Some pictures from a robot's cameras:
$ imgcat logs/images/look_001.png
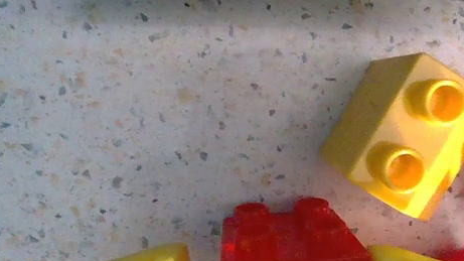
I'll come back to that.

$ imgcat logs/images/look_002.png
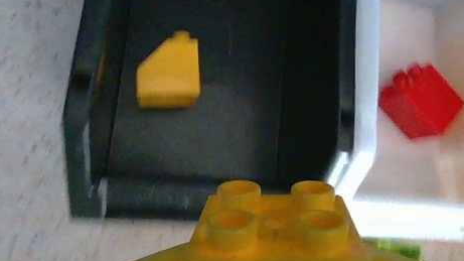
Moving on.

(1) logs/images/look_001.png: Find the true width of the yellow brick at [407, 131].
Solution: 31 millimetres
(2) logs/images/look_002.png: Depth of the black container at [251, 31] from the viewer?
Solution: 253 millimetres
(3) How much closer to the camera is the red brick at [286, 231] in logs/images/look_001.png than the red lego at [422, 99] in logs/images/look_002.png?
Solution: 151 millimetres
